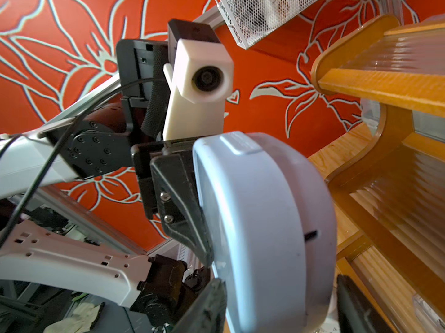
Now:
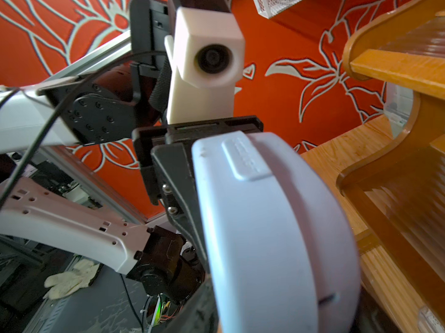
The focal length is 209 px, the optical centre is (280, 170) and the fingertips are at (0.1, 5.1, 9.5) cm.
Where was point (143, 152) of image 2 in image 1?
[141, 166]
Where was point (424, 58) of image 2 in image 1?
[372, 72]
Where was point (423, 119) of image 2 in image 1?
[391, 122]
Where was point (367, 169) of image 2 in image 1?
[349, 172]
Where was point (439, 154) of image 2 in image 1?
[412, 151]
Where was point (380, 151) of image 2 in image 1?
[359, 154]
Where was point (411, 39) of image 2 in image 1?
[366, 57]
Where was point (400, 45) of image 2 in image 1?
[357, 63]
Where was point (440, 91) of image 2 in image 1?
[384, 98]
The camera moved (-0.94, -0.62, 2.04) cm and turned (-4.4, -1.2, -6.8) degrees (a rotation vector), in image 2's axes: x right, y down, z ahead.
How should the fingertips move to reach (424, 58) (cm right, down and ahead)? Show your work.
In image 1: (372, 72)
Lens distortion: small
Corrected for the turn = (372, 72) rotated by (4.4, 1.2, 6.8) degrees = (393, 63)
Disparity in x = 393 − 424 = -31 px
Pixels from centre = 393 − 280 = 113 px
Depth = (focal length × move right − pixels from centre × move ahead) / disparity = (209 × (-0.94) − 113 × 2.04) / (-31) = (-196.46 − 230.52) / (-31) = -426.98 / (-31) = 13.8 cm
Right of the camera ≈ 9.6 cm
Down from the camera ≈ -6.9 cm
From the fingertips = (right, down, depth) − fingertips = (9.6, -6.9, 13.8) − (0.1, 5.1, 9.5) = (9.5, -12.0, 4.3) cm
Would closing now pinch that exact spot? no
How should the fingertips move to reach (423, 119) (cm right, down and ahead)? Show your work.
In image 1: (391, 122)
Lens distortion: small, but non-square pixels can throw off triangulation
Estimated depth ≈ 24.5 cm
Right of the camera ≈ 16.9 cm
Down from the camera ≈ -5.5 cm
From the fingertips = (right, down, depth) − fingertips = (16.9, -5.5, 24.5) − (0.1, 5.1, 9.5) = (16.8, -10.6, 15.0) cm
Would closing now pinch that exact spot? no
